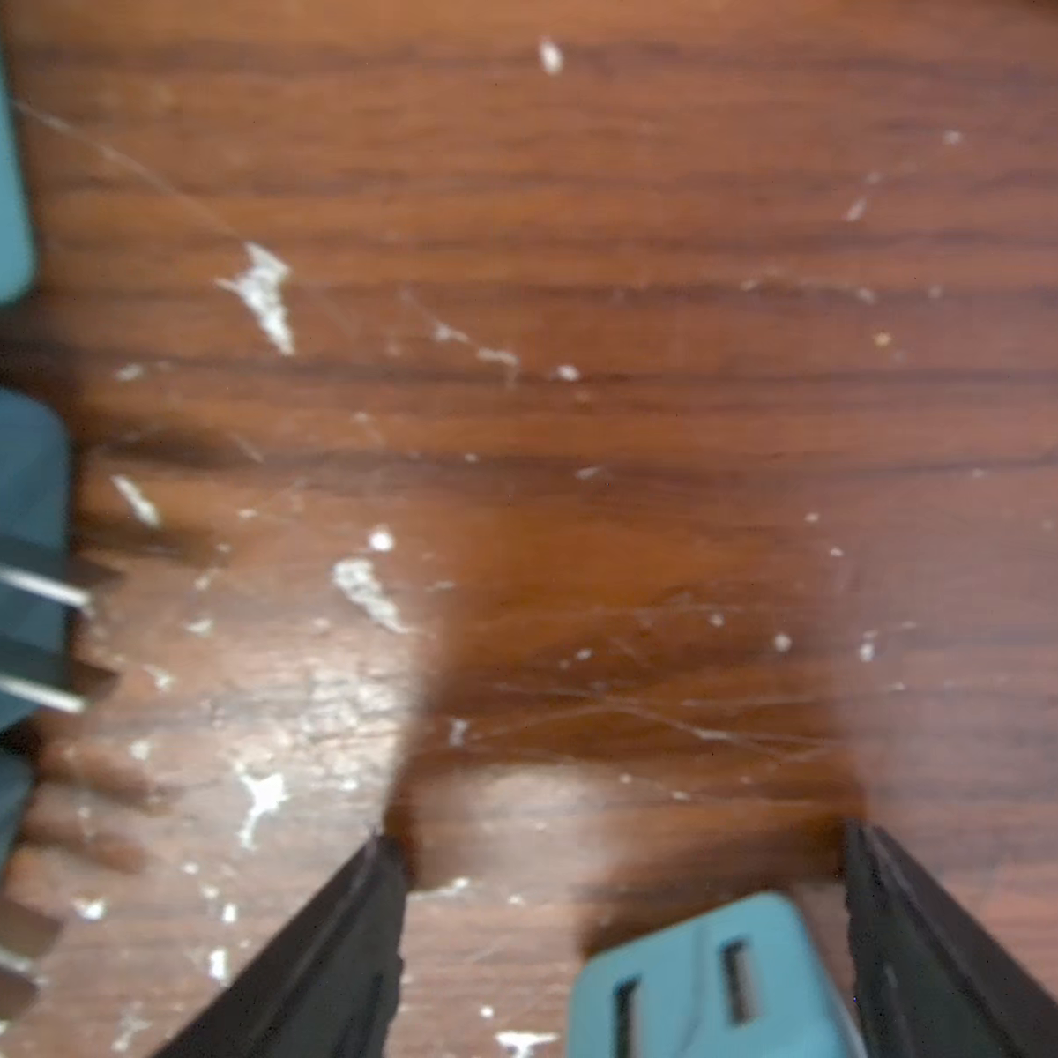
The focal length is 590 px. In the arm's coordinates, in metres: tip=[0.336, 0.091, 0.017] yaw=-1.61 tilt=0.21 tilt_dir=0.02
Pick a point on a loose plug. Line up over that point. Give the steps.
Loose plug: at (713, 979)
Going straight down, the gripper lands at: (600, 854)
Offset right in the picture: about 0.017 m
Offset up in the picture: about -0.011 m
Picture right, in the arm's axes = (cos(yaw), sin(yaw)) = (cos(-1.61), sin(-1.61)) = (-0.039, -0.999)
Picture up, in the arm's axes = (-sin(yaw), cos(yaw)) = (0.999, -0.039)
Move = offset right * picture right + offset up * picture up = 0.017 * (-0.039, -0.999) + (-0.011) * (0.999, -0.039) = (-0.012, -0.017) m
Target = tip + move = (0.336, 0.091) + (-0.012, -0.017) = (0.324, 0.074) m
Length of the move = sqrt((-0.012)^2 + (-0.017)^2) = 0.021 m
Lined up before the move (within 0.02 m)? 0.021 >= 0.02, so no
